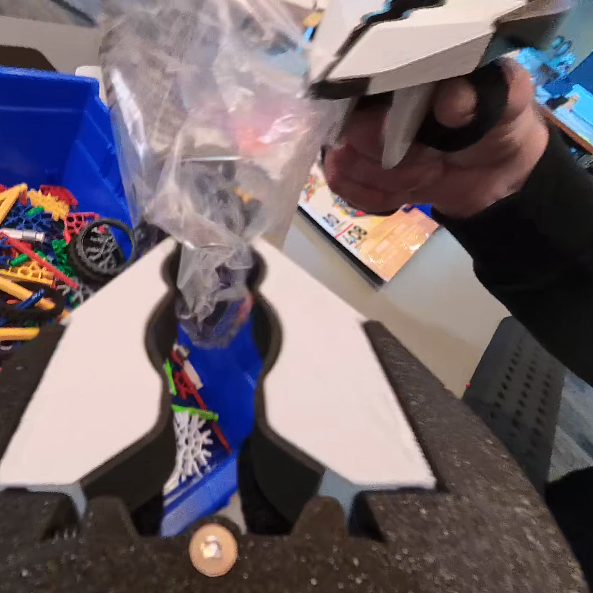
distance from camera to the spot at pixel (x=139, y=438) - 7cm
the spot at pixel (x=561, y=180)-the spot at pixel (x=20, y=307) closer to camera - The spot at pixel (x=20, y=307)
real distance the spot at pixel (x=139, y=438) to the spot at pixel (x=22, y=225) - 28cm
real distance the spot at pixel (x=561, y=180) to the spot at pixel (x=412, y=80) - 19cm
